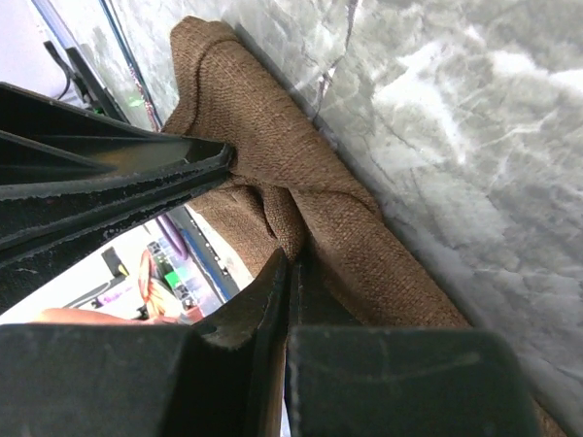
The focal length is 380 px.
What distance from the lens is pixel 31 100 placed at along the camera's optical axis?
125 mm

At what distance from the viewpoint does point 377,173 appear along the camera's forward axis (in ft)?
0.324

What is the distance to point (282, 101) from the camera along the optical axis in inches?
4.33

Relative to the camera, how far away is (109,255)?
243.8 cm

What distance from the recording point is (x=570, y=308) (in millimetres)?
71

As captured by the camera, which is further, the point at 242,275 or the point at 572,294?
the point at 242,275

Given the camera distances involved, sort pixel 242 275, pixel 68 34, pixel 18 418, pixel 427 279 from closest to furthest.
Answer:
pixel 18 418
pixel 427 279
pixel 242 275
pixel 68 34

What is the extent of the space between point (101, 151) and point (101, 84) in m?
0.346

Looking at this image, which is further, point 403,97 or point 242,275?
point 242,275

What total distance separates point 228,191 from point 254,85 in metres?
0.045

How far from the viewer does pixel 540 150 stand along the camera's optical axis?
0.199ft

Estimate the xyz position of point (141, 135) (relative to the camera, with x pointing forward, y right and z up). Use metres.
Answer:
(0.128, -0.050, 0.028)

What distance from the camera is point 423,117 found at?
0.077 metres

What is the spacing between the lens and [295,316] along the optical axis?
0.085 metres

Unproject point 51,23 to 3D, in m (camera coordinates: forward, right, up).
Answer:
(0.481, -0.301, 0.244)

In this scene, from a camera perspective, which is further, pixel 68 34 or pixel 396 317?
pixel 68 34

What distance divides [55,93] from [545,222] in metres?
0.840

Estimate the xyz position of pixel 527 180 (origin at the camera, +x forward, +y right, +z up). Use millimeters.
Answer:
(65, 42, 7)

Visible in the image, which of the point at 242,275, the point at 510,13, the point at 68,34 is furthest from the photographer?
the point at 68,34

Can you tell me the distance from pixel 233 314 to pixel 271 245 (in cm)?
6.4

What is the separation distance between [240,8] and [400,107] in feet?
0.211

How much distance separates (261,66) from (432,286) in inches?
3.20

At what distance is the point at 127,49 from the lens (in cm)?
24.5
